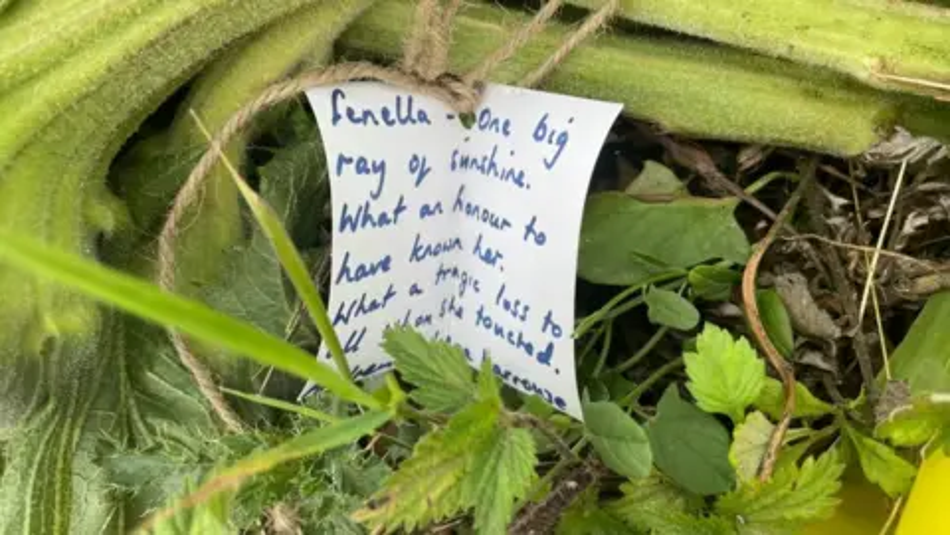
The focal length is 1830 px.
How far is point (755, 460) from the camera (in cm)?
47.1
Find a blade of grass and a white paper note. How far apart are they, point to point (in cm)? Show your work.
Blade of grass: at (285, 256), depth ≈ 40.6 cm
White paper note: at (462, 226), depth ≈ 52.4 cm
Offset across the image ≈ 3.9 cm
Depth offset = 52.4 − 40.6 = 11.8 cm
Total distance = √(offset across the image² + depth offset²) = √(3.9² + 11.8²) = 12.4 cm
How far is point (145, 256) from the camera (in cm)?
51.2
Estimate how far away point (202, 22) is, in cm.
47.9
